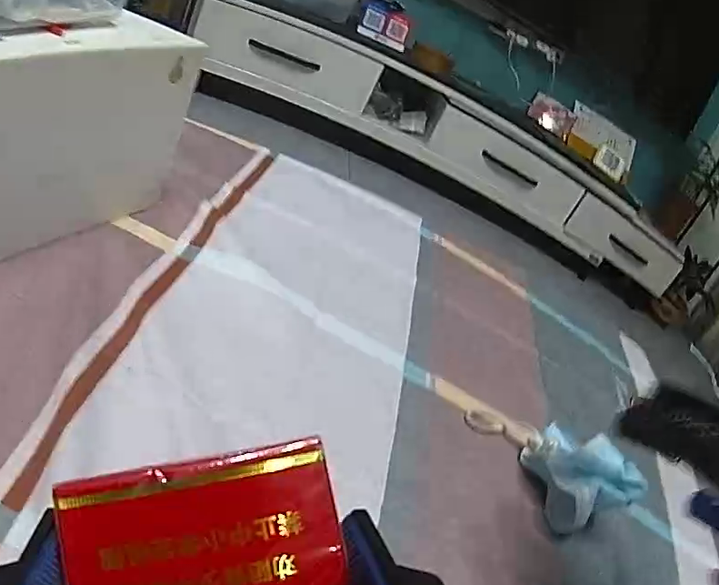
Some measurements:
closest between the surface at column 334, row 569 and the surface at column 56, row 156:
The surface at column 334, row 569
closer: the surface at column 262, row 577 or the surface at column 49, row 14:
The surface at column 262, row 577
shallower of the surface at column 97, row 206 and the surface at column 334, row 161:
The surface at column 97, row 206
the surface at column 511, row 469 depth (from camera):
32.7 centimetres
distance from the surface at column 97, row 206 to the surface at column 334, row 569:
27.3 centimetres
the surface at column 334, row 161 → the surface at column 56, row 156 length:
155.5 centimetres
